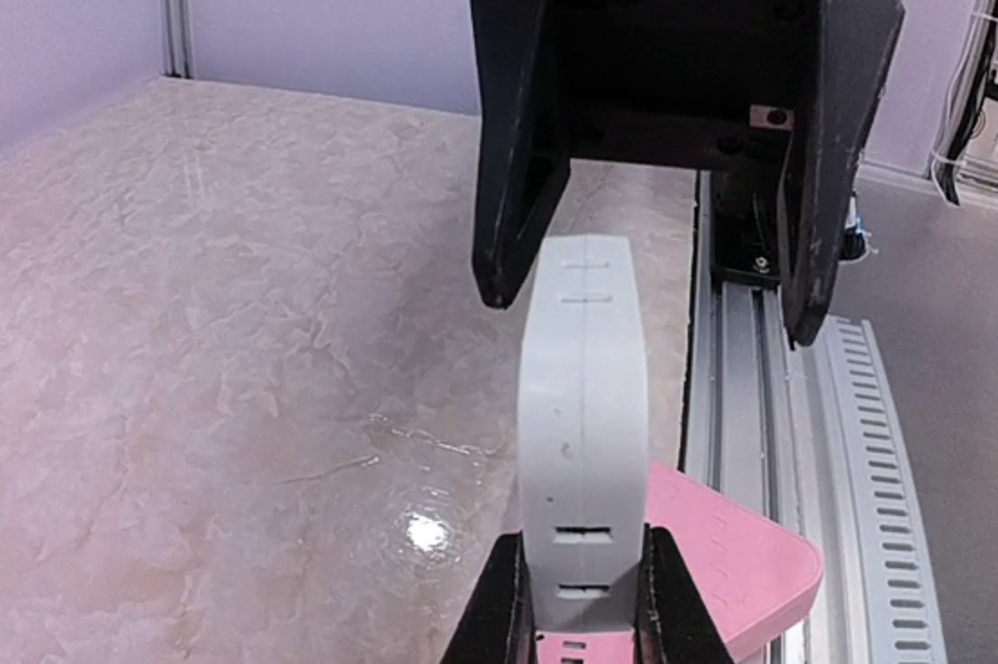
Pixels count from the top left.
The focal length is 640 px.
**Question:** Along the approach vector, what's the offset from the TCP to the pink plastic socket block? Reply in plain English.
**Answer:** Roughly 63mm ahead of the tips.

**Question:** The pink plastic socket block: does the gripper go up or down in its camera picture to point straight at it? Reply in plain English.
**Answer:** I'd say down.

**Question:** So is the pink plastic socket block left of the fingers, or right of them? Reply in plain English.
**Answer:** Right for the pink plastic socket block.

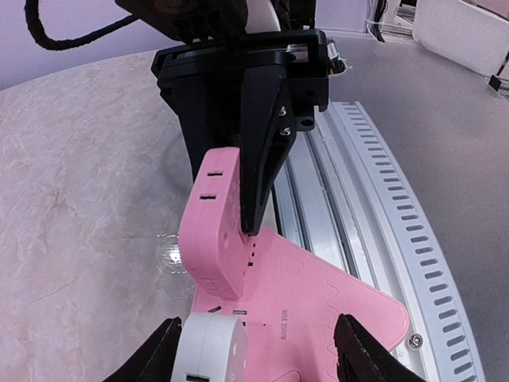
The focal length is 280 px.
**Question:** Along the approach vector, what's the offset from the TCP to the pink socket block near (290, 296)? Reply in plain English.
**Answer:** Roughly 36mm ahead of the tips.

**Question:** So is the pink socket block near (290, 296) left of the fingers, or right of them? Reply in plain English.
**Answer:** Right for the pink socket block near (290, 296).

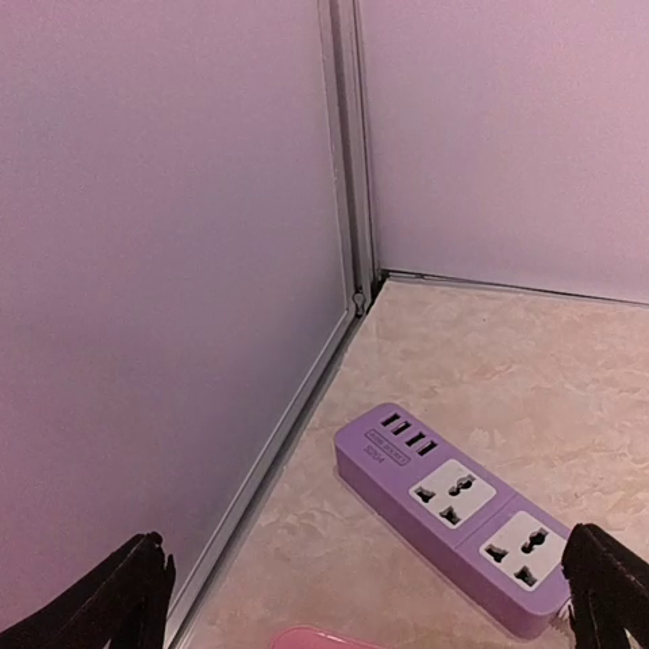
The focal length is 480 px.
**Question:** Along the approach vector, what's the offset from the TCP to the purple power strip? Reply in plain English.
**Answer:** Roughly 80mm ahead of the tips.

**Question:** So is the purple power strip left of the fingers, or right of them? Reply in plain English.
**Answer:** Right for the purple power strip.

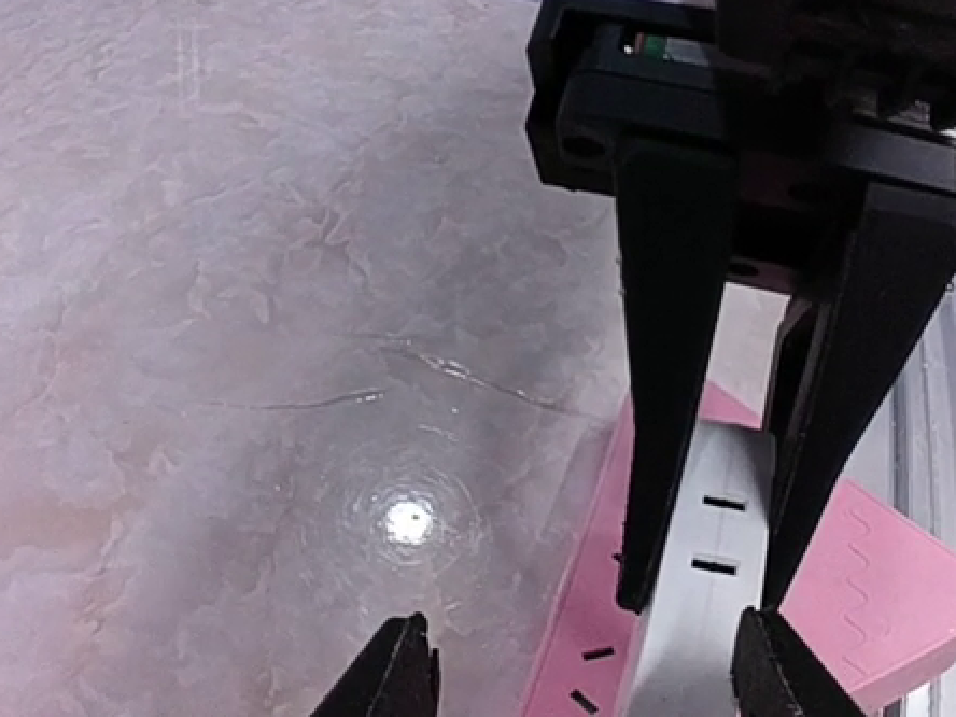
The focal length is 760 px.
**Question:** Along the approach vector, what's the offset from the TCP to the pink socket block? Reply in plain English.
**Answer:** Roughly 52mm ahead of the tips.

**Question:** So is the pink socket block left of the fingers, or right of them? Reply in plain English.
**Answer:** Right for the pink socket block.

